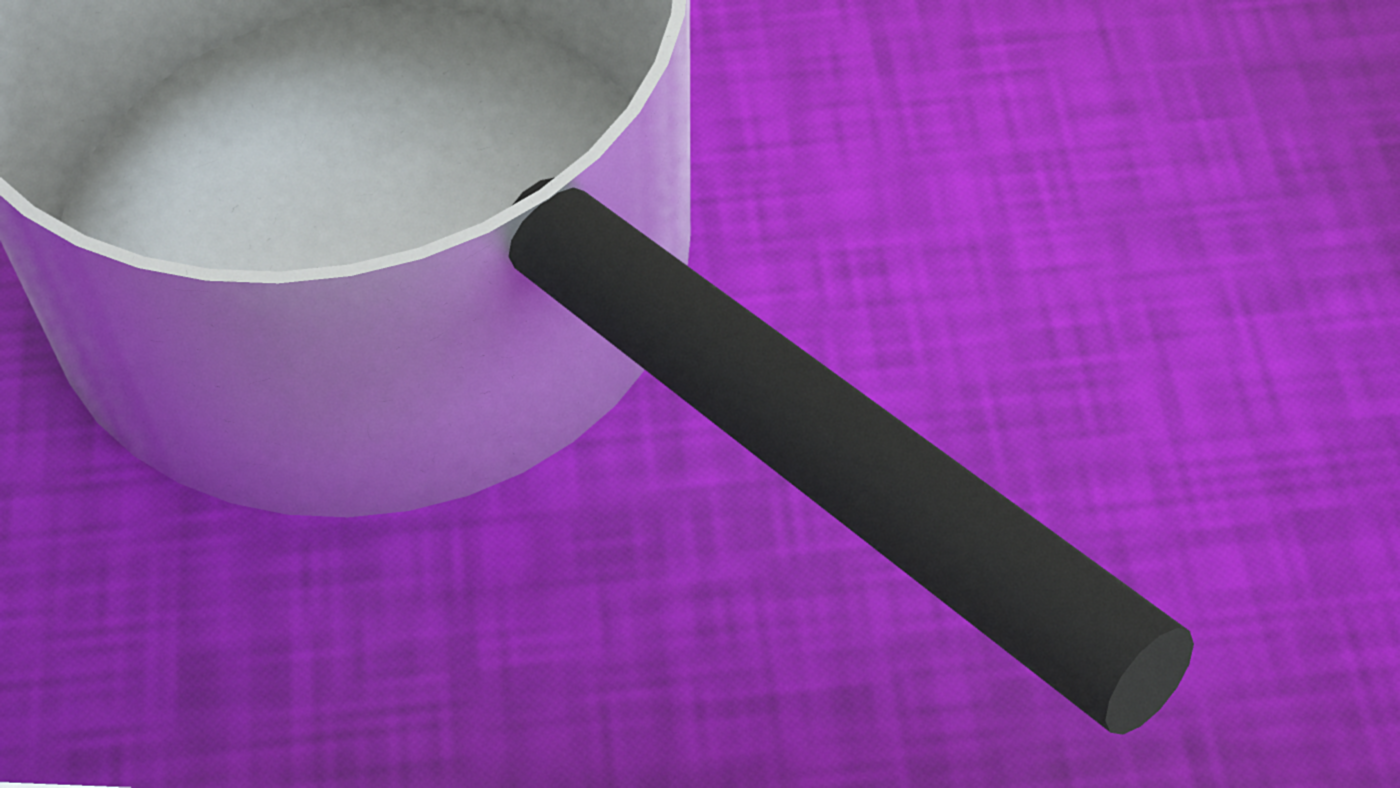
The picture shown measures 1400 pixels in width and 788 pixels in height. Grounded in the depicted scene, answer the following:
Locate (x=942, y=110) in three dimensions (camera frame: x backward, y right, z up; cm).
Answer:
(-63.2, 6.4, 7.5)

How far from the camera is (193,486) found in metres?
0.57

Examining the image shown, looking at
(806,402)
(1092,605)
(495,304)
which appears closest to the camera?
(1092,605)

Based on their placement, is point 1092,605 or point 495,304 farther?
point 495,304

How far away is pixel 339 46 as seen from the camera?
25.39 inches

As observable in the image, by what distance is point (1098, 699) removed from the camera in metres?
0.40

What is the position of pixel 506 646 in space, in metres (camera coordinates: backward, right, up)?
(-0.545, -0.044, -0.057)

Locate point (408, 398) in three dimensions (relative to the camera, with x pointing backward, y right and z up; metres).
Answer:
(-0.528, -0.064, -0.001)

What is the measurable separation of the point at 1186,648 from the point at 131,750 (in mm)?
246

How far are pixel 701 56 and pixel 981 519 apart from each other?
255 mm

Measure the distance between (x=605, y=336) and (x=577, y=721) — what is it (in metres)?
0.10

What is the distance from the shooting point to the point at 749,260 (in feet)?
1.99

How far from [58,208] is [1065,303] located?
257mm

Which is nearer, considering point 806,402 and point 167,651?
point 806,402

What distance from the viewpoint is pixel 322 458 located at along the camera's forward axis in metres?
0.54

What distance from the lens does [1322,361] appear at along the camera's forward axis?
58.3 centimetres

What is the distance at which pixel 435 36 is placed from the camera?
64.6 centimetres

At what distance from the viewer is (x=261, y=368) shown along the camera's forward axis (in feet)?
1.68

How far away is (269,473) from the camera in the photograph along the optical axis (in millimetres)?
551

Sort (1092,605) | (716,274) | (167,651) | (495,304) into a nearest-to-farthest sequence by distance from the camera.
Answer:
1. (1092,605)
2. (495,304)
3. (167,651)
4. (716,274)

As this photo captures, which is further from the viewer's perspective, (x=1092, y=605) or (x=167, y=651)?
(x=167, y=651)

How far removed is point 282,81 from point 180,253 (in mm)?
61

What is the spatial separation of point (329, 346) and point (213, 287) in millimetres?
30
